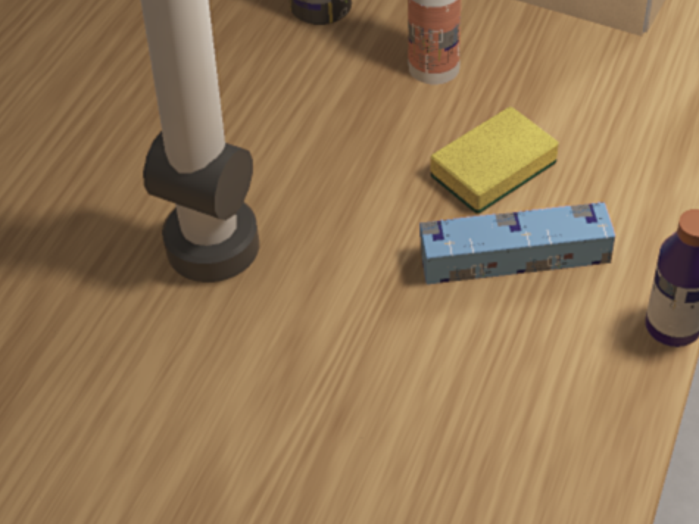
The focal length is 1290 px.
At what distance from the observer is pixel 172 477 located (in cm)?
106.5

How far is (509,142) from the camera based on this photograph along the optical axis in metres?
1.255

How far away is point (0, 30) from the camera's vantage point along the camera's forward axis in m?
1.445

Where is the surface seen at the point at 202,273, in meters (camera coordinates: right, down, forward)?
(-0.133, 0.010, 1.181)

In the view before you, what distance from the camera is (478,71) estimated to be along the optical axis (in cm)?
136.8

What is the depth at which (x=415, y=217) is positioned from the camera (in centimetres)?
123.7

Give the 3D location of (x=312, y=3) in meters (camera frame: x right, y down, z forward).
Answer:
(-0.040, -0.281, 1.399)

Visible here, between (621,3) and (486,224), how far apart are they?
361mm

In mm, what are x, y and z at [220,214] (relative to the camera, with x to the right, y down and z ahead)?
(-112, -42, 1124)

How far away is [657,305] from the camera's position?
109.9 cm

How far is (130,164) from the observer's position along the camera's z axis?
1301 mm

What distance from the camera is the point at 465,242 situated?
1161 mm

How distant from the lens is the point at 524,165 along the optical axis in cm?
123.5
